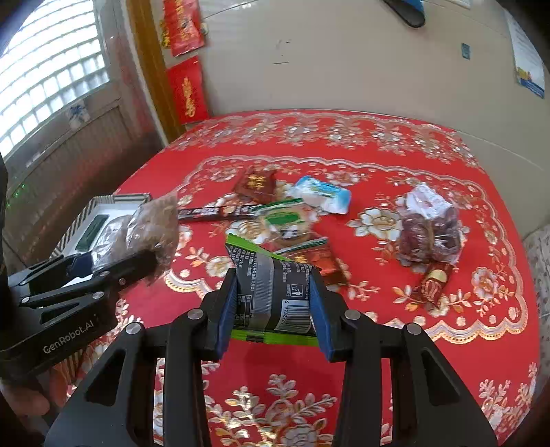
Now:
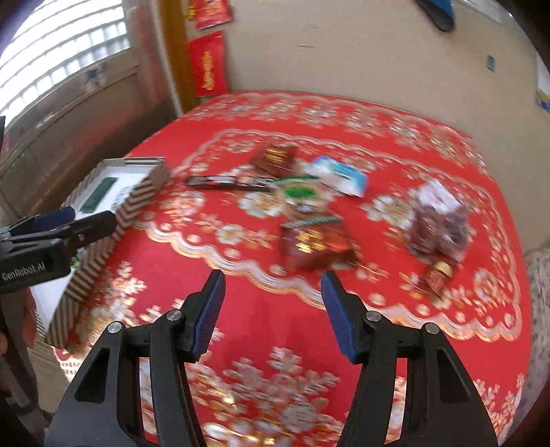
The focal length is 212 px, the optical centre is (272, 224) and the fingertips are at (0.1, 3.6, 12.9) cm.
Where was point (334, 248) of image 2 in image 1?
[322, 271]
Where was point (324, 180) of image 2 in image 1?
[307, 201]
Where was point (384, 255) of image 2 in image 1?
[374, 271]
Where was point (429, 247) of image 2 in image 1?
[420, 255]
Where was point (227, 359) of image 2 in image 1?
[227, 389]
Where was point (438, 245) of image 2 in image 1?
[429, 252]
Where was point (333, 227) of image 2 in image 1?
[320, 249]
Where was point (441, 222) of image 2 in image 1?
[430, 228]
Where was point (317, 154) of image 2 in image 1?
[300, 174]
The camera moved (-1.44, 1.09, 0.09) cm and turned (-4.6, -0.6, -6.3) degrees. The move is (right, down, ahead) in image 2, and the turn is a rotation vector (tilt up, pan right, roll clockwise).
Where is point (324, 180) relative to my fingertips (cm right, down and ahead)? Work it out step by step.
Match in image 1: (307, 201)
Lens distortion: too large to triangulate
Depth: about 26.0 cm
Right of the camera: about 6.6 cm
Down from the camera: about -5.7 cm
Offset = (right, down, depth) - fingertips = (6.6, -5.7, 26.0) - (0.1, 3.6, 12.9) = (6.5, -9.3, 13.1) cm
Between the fingers? no
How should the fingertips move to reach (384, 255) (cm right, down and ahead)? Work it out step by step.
Match in image 1: (374, 271)
Lens distortion: too large to triangulate
Depth: about 19.2 cm
Right of the camera: about 11.3 cm
Down from the camera: about 3.1 cm
Offset = (right, down, depth) - fingertips = (11.3, 3.1, 19.2) - (0.1, 3.6, 12.9) = (11.2, -0.5, 6.3) cm
Between the fingers? no
